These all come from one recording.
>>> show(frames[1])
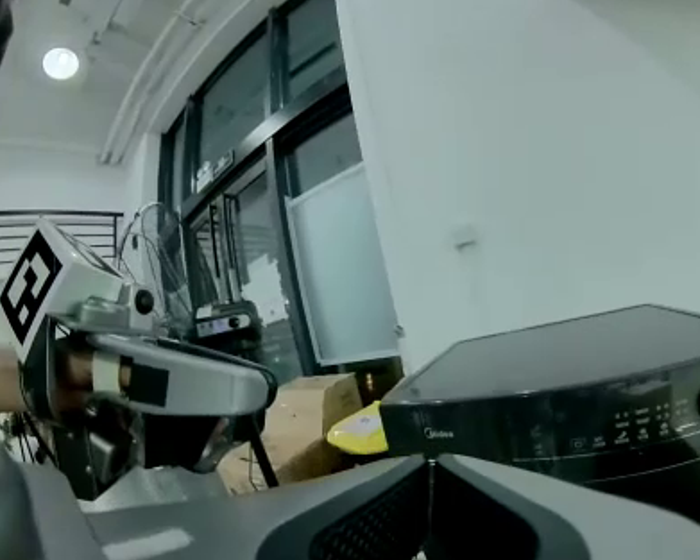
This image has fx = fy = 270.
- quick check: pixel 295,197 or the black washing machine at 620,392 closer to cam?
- The black washing machine at 620,392
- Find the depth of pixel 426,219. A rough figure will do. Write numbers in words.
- One thousand one hundred twenty-four millimetres
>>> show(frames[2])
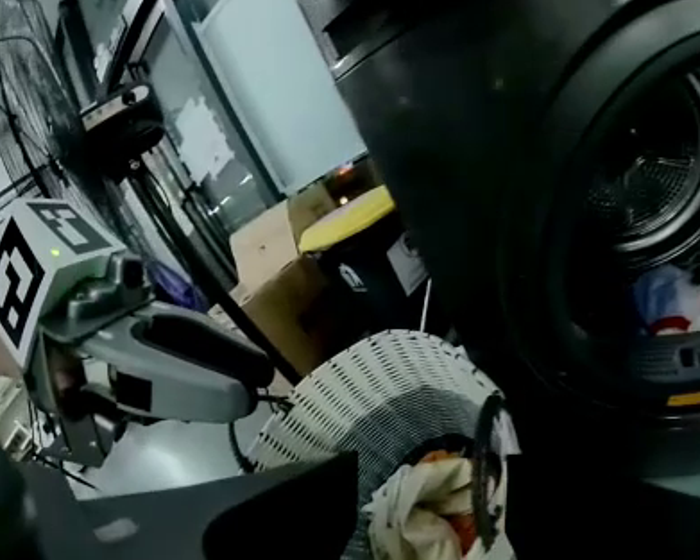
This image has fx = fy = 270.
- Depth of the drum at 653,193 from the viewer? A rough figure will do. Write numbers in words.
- Three hundred sixty millimetres
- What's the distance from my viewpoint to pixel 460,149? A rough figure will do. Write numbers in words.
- One hundred seventy-six millimetres
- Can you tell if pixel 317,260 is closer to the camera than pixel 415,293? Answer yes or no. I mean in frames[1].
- No
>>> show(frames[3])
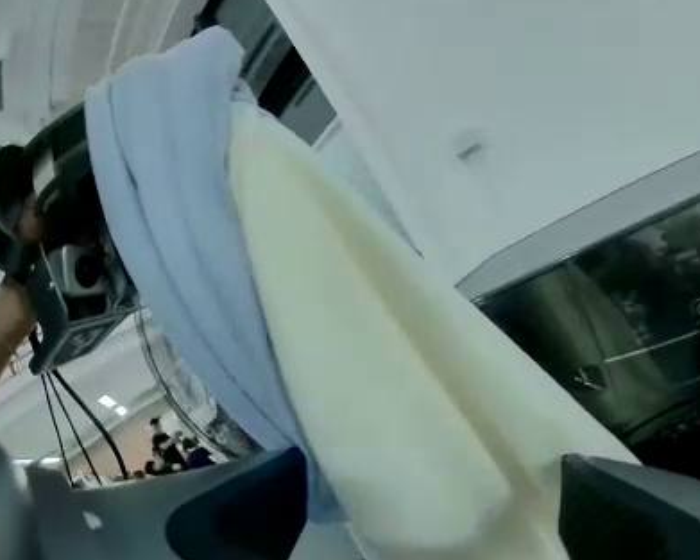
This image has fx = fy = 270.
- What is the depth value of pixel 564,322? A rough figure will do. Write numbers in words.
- One hundred seventy millimetres
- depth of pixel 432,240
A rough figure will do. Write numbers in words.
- One thousand twenty-six millimetres
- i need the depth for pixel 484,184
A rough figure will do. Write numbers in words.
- Eight hundred forty-eight millimetres
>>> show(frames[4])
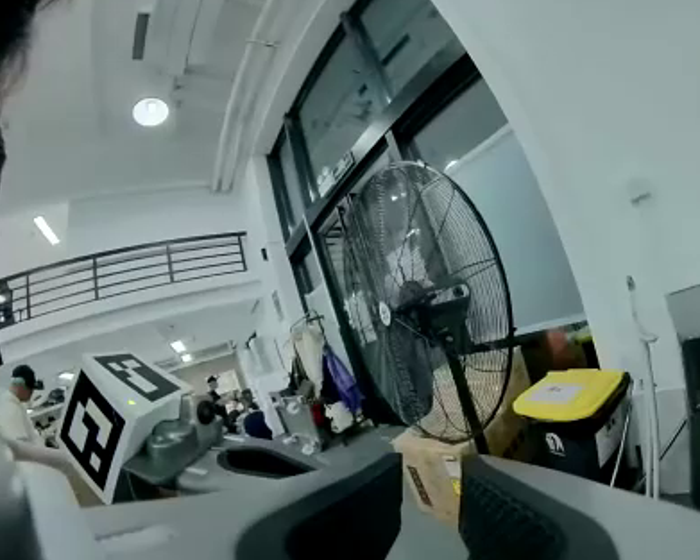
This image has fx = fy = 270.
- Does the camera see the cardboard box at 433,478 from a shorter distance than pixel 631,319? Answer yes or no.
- No
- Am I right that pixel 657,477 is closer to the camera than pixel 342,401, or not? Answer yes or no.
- Yes
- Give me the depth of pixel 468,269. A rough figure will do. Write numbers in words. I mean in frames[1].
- One thousand fourteen millimetres
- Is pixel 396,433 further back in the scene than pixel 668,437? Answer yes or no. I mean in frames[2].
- Yes
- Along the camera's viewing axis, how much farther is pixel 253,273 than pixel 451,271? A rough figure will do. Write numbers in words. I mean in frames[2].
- One thousand eighty-five millimetres
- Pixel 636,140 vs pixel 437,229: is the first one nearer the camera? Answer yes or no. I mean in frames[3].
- Yes
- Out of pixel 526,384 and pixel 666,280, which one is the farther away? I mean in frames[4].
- Pixel 526,384
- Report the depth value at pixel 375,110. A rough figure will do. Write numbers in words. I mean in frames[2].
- One hundred ninety-four millimetres
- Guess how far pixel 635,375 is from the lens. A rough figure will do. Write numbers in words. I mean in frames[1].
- One hundred seventy-eight millimetres
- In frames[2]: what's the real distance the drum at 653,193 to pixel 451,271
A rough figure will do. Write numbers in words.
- Six hundred fifteen millimetres
